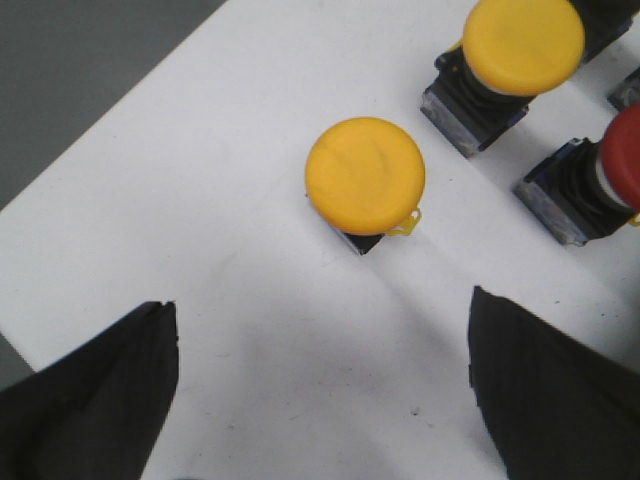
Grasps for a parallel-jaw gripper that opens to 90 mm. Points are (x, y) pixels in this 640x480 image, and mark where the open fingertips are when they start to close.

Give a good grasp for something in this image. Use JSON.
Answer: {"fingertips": [[281, 174], [442, 211]]}

